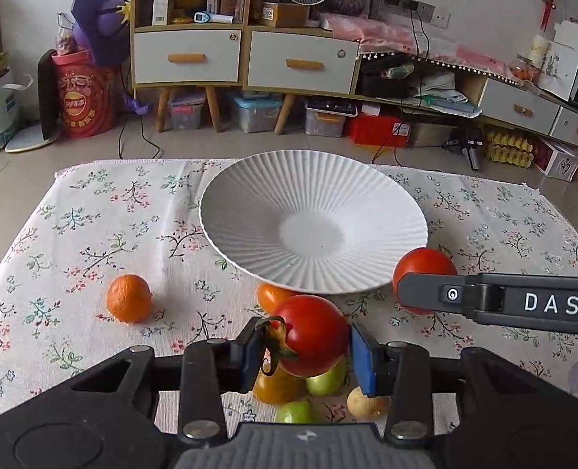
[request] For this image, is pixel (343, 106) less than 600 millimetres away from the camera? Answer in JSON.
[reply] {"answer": false}
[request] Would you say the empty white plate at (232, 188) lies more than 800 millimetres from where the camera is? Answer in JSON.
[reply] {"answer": false}
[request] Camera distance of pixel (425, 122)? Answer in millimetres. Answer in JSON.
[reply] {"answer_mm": 1266}
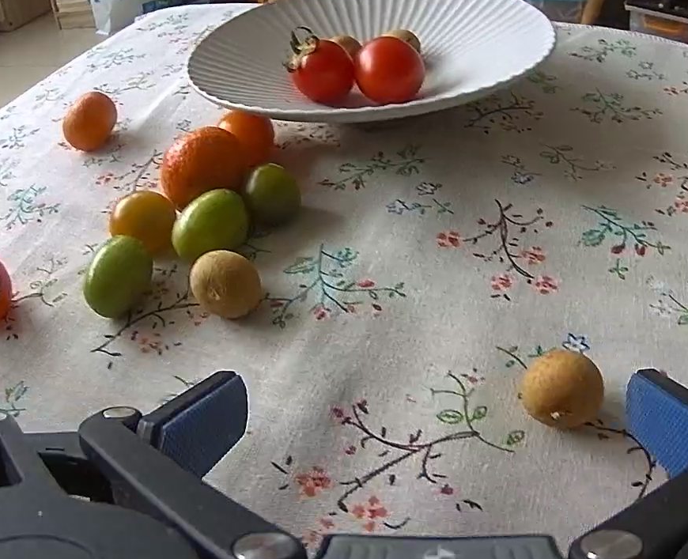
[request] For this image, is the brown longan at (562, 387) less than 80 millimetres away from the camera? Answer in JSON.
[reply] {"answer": false}
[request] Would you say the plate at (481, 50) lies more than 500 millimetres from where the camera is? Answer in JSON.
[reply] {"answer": false}
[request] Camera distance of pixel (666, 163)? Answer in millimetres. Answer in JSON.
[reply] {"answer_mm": 265}
